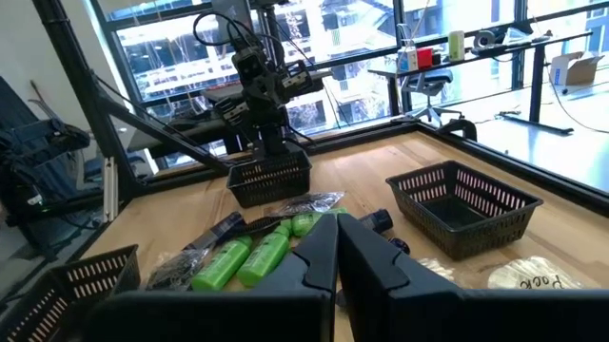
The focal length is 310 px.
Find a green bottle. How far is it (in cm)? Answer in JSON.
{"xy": [212, 278], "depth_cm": 35.8}
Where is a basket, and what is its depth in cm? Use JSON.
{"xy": [470, 212], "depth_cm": 41.9}
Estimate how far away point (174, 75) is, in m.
3.46
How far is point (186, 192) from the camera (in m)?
0.70
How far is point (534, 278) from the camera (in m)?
0.26
